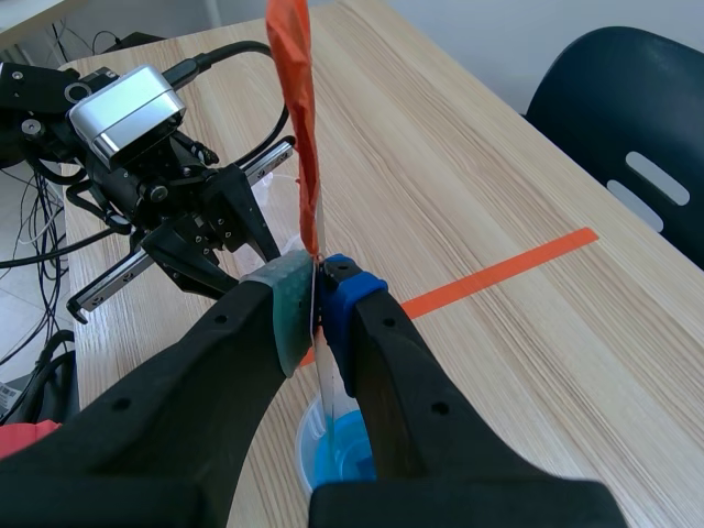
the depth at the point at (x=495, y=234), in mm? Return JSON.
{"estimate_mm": 475}
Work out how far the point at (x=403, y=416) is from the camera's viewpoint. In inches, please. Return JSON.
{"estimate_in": 2.6}
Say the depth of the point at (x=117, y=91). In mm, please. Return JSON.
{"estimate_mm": 225}
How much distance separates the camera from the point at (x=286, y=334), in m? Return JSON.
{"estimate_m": 0.109}
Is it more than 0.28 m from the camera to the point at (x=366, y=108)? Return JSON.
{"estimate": true}
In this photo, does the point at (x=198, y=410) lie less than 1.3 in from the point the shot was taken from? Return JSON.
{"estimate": false}
